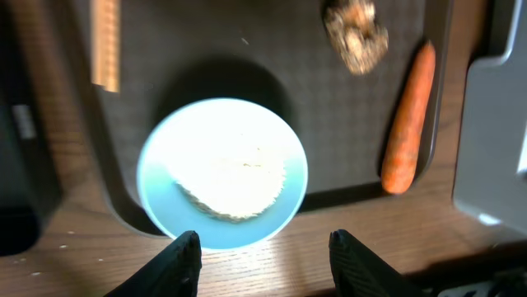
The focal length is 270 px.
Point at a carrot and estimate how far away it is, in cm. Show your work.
Pixel: (399, 164)
Opposite edges: (393, 193), (423, 47)
Size in pixels = sqrt((423 - 393)**2 + (193 - 47)**2) = 149 px
Physical size ~ 13.2 cm
Distance from the camera = focal length * physical size / size in pixels = 270 * 13.2 / 149 = 23.9 cm
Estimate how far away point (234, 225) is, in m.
0.229
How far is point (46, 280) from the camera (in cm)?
24.4
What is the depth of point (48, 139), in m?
0.206
